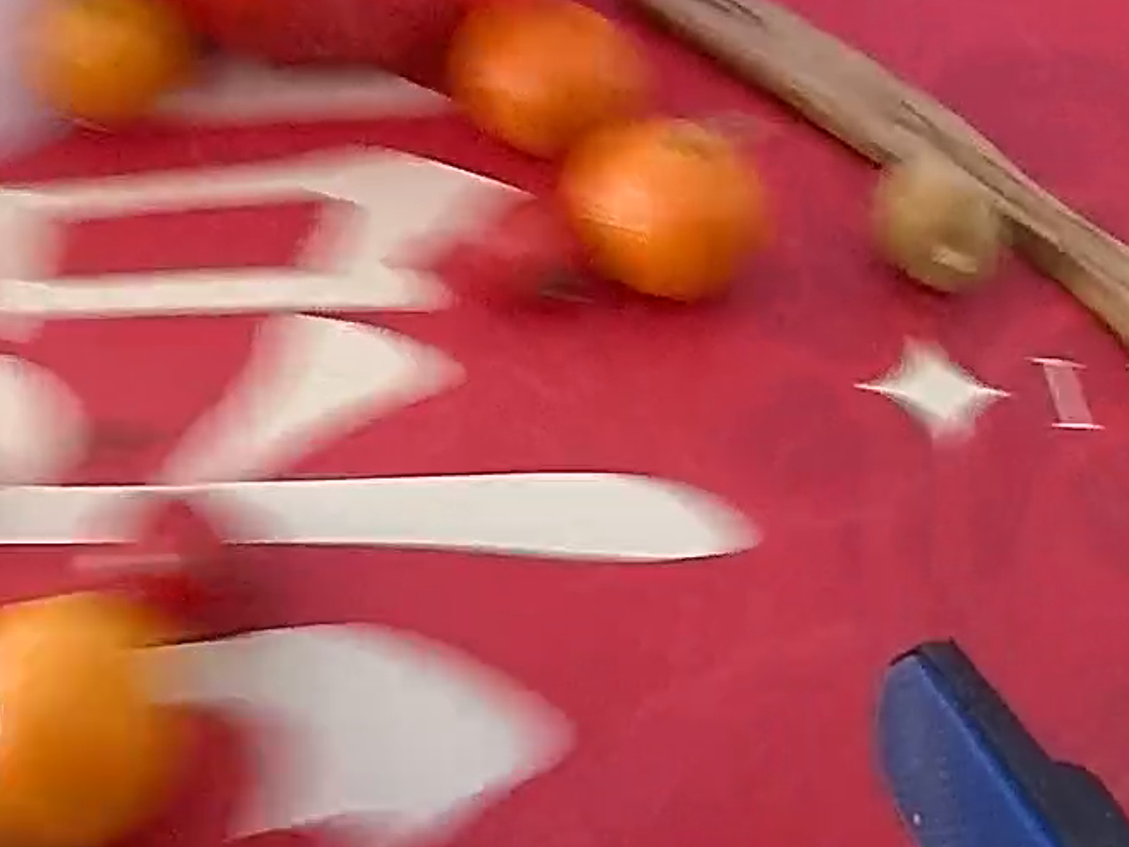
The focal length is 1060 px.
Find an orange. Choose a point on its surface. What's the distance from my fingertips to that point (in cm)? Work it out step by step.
Where the fingertips would meet: pixel (426, 627), depth: about 13.1 cm
Orange: pixel (670, 208), depth: about 19.2 cm
Ahead = object depth - fingertip depth = 19.2 - 13.1 = 6.1 cm
Right of the fingertips: about 4.5 cm
Down from the fingertips: about -6.2 cm
Total distance = sqrt(ahead^2 + right^2 + down^2) = sqrt(6.1^2 + 4.5^2 + (-6.2)^2) = 9.8 cm
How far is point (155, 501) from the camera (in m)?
0.178
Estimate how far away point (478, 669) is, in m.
0.158
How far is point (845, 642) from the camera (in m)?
0.159
